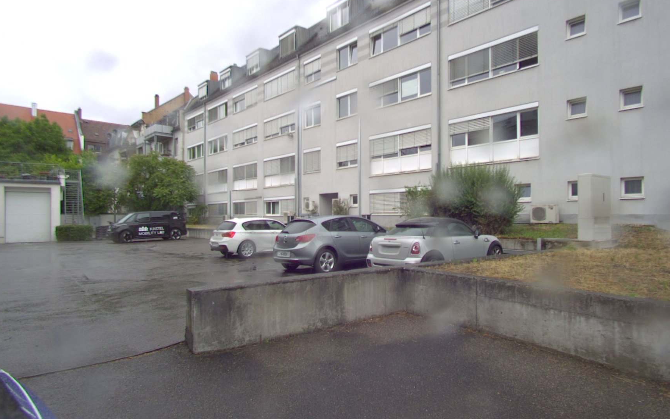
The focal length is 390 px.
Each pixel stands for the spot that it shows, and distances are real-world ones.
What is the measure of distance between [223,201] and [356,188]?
17.5 meters

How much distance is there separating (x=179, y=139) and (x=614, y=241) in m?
43.3

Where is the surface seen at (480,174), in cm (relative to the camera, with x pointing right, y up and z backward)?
(478, 112, -1272)

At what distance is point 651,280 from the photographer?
14.7 ft

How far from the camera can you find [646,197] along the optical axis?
13139mm

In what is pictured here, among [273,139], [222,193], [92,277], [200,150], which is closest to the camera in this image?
[92,277]

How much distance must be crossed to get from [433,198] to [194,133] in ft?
110

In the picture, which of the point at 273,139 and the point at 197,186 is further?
the point at 197,186

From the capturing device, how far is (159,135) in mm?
44367

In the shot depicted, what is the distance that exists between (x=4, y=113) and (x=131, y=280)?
71.6 meters

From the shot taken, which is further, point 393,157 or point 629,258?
point 393,157

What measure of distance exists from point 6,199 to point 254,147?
16.9 m

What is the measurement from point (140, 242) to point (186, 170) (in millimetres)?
13517

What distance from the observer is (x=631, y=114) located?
13443 millimetres

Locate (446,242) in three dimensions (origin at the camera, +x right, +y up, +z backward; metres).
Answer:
(2.33, -0.66, -8.12)

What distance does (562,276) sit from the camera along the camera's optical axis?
4.92 metres

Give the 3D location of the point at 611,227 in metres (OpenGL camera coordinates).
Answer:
(6.69, -0.41, -9.35)

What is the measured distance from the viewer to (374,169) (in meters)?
22.6

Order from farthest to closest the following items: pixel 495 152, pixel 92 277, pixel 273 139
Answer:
1. pixel 273 139
2. pixel 495 152
3. pixel 92 277

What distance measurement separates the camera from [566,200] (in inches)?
589

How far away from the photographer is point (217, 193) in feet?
123

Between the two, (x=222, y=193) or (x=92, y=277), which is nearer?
(x=92, y=277)

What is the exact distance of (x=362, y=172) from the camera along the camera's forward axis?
23013 millimetres
